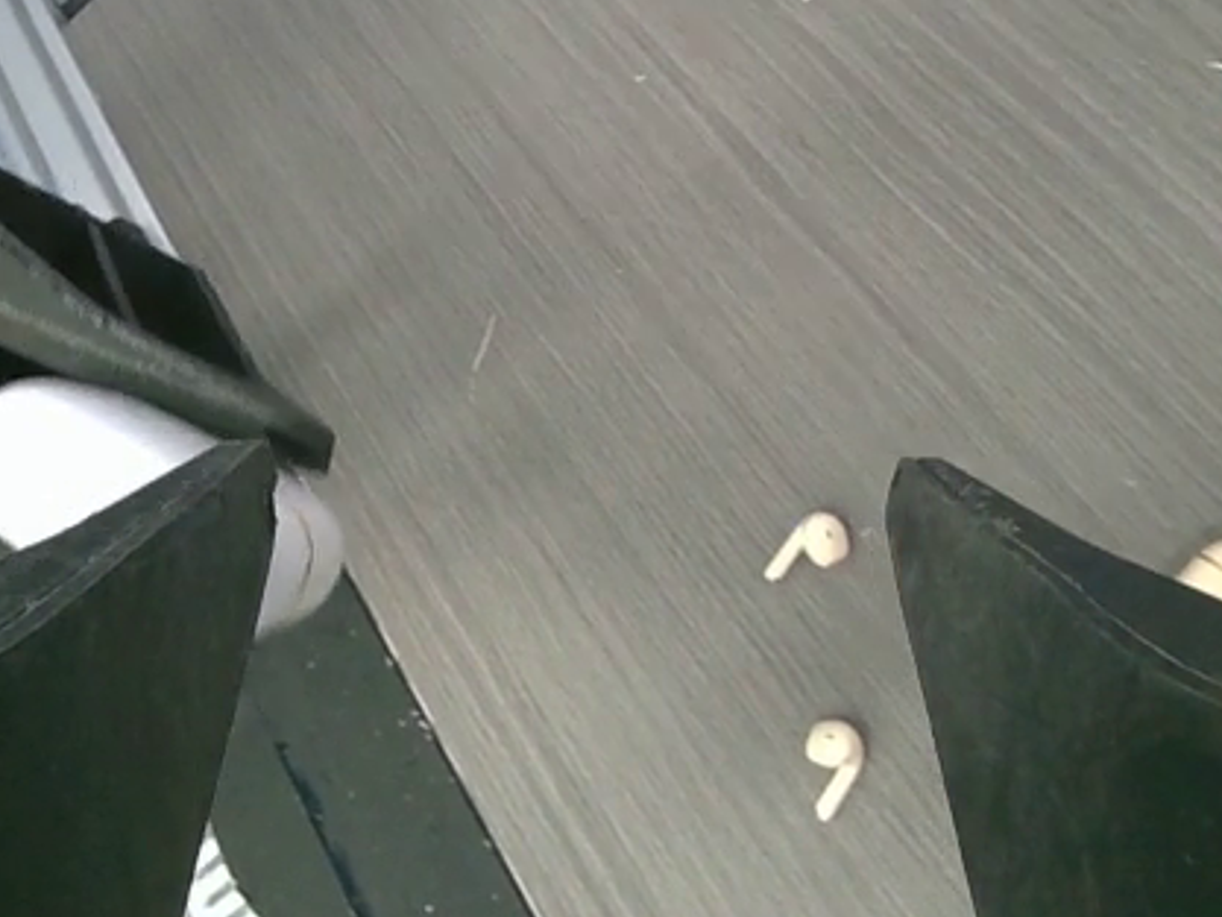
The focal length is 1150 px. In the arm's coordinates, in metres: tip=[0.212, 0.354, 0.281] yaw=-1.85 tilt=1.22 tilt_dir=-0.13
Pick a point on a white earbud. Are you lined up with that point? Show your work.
White earbud: pixel (836, 748)
Going straight down, the gripper lands at: (878, 626)
Gap right in the image ≈ -0.014 m
Gap up in the image ≈ -0.038 m
Image right, in the arm's axes = (cos(yaw), sin(yaw)) = (cos(-1.85), sin(-1.85)) = (-0.276, -0.961)
Image up, in the arm's axes = (-sin(yaw), cos(yaw)) = (0.961, -0.276)
Move = gap right × image right + gap up × image up = -0.014 × (-0.276, -0.961) + (-0.038) × (0.961, -0.276) = (-0.033, 0.024) m
Target = tip + move = (0.212, 0.354) + (-0.033, 0.024) = (0.179, 0.378) m
Length of the move = √((-0.033)² + 0.024²) = 0.041 m
Lined up (within 0.02 m)? 0.041 ≥ 0.02, so no
